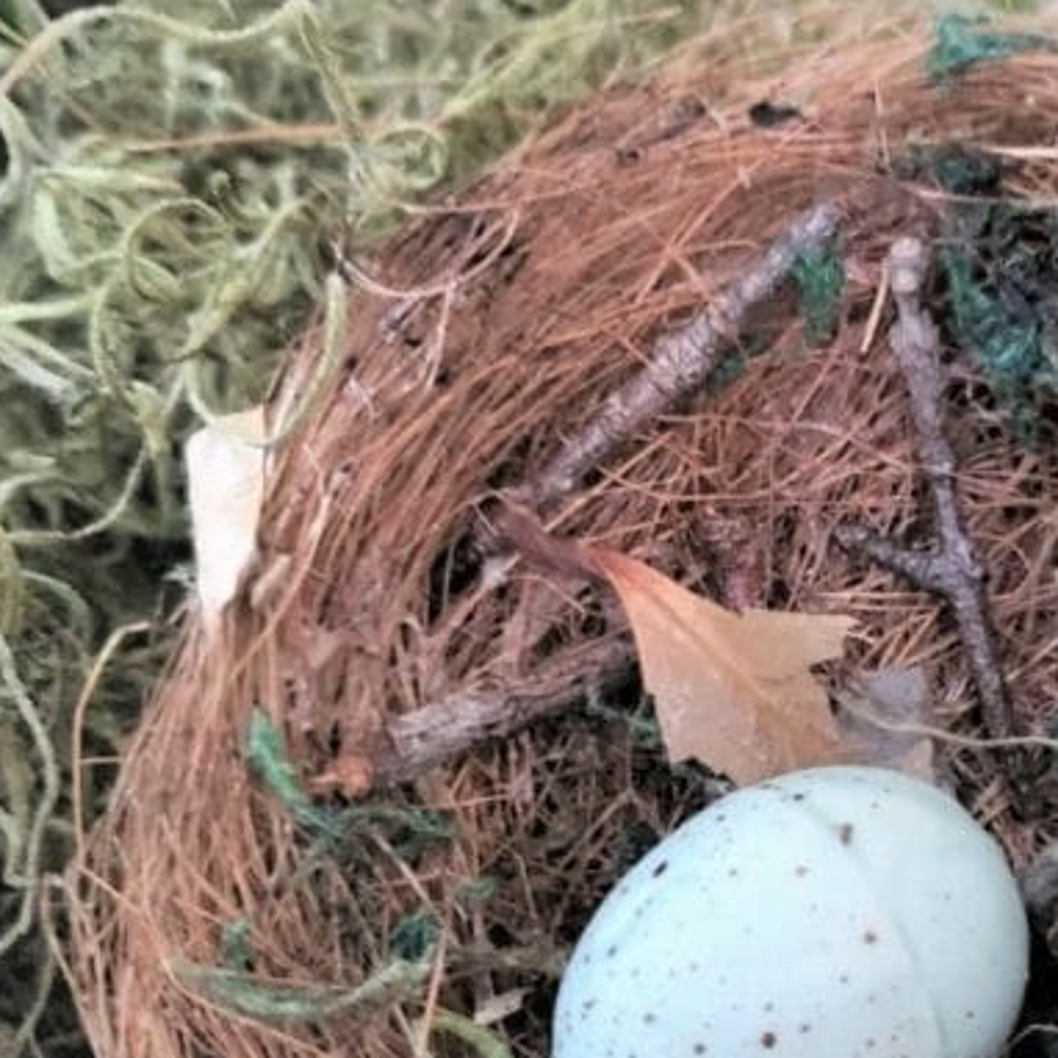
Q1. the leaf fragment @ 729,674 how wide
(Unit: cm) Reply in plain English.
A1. Something like 1.1 cm.

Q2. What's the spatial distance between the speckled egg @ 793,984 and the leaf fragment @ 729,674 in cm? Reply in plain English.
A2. I get 2.3 cm.

